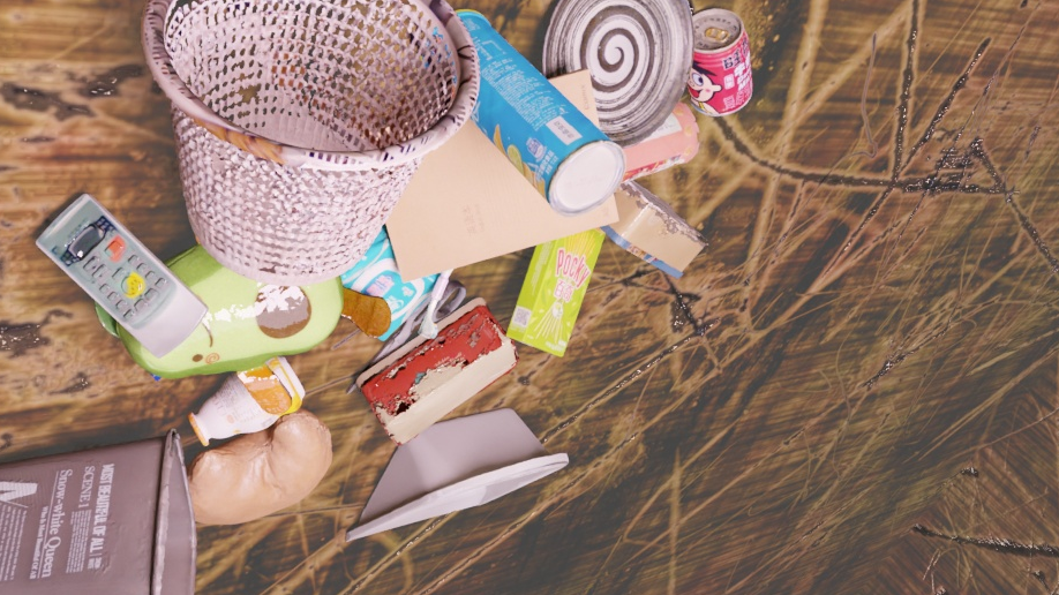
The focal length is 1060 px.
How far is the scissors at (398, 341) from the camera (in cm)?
114.2
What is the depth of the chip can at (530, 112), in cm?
85.7
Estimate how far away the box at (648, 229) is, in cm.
116.8
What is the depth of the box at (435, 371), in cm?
115.3
